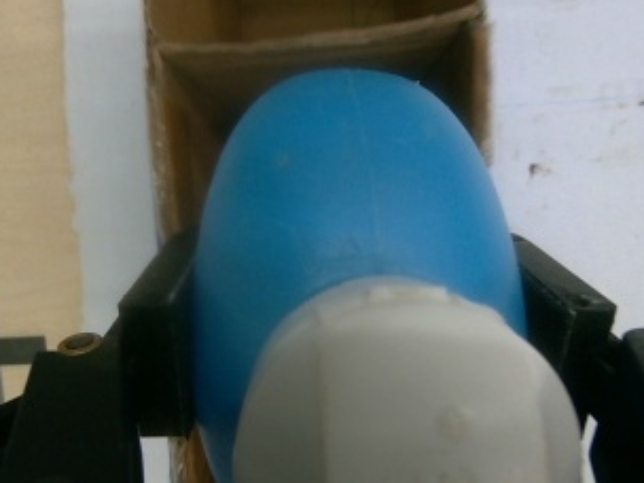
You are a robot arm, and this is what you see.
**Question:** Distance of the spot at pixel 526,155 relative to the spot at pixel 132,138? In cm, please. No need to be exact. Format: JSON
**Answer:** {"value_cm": 26}

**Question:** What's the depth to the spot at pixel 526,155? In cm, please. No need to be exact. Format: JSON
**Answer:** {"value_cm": 30}

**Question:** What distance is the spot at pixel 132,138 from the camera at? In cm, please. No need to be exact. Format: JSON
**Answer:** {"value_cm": 31}

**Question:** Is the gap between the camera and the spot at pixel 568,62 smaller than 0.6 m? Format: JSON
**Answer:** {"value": true}

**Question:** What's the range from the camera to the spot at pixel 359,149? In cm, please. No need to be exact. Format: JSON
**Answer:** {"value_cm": 8}

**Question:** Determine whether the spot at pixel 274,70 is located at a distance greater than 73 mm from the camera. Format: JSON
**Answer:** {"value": true}

